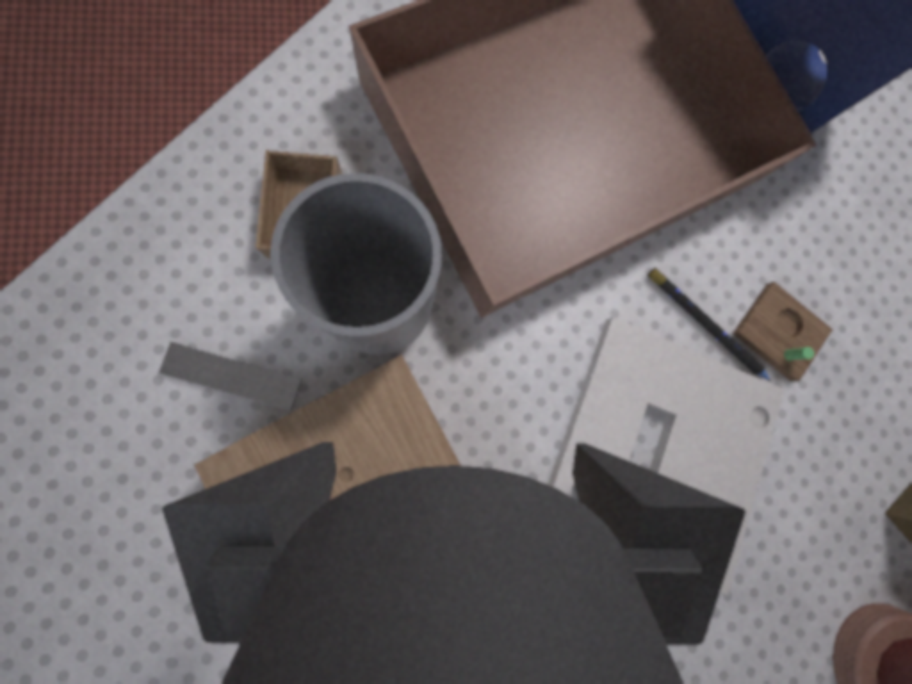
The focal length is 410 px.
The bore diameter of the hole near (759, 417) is 1.8 cm.
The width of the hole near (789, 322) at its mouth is 2.6 cm.
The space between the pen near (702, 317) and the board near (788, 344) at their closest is 0.6 cm.
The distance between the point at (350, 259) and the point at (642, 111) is 29.2 cm.
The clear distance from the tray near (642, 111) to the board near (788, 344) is 8.5 cm.
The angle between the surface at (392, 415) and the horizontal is 0 degrees.
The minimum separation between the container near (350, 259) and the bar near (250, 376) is 4.2 cm.
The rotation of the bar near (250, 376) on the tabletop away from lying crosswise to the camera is 16 degrees.
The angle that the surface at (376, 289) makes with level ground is 0 degrees.
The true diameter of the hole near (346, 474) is 1.0 cm.
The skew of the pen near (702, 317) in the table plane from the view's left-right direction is 42 degrees.
